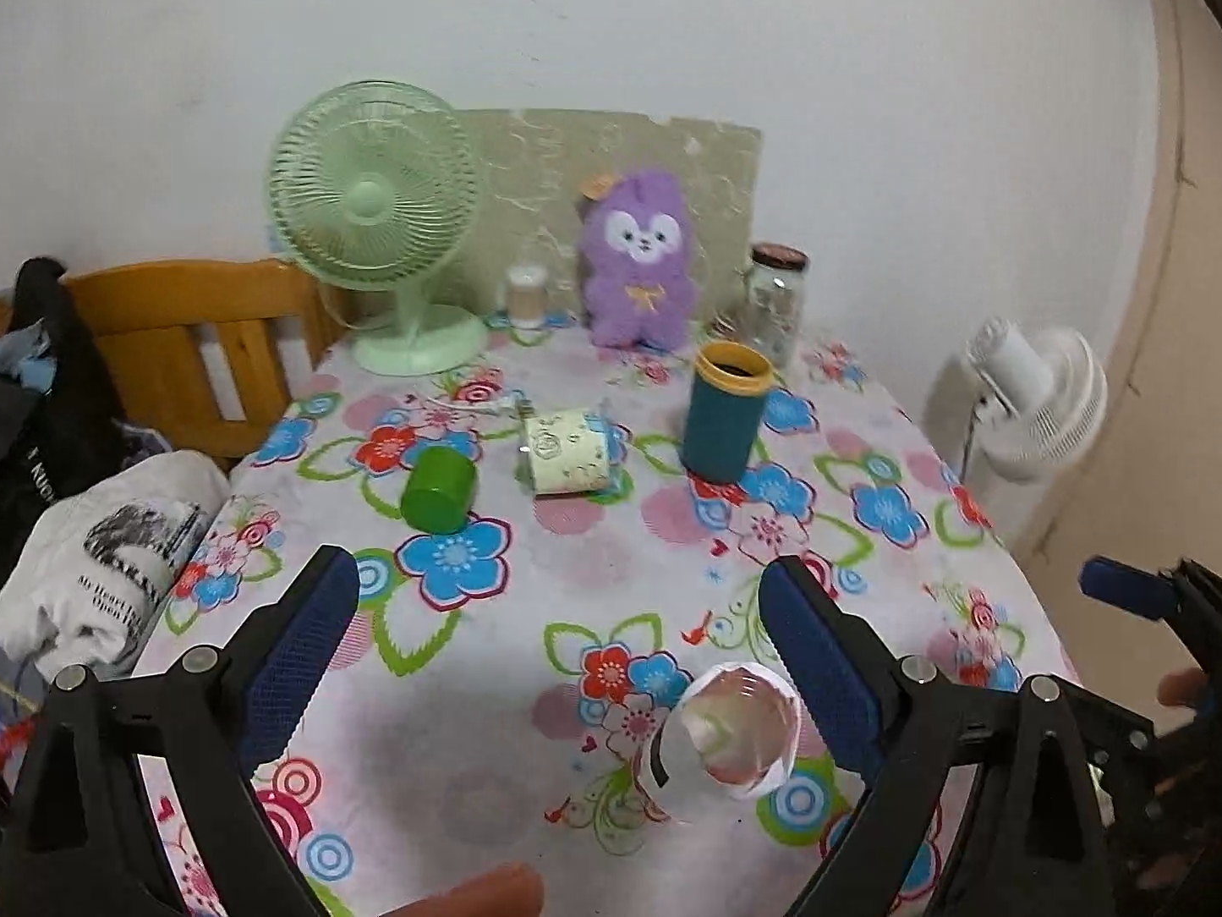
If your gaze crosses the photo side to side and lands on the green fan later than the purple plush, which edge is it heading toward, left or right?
left
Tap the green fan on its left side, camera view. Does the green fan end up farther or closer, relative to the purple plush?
closer
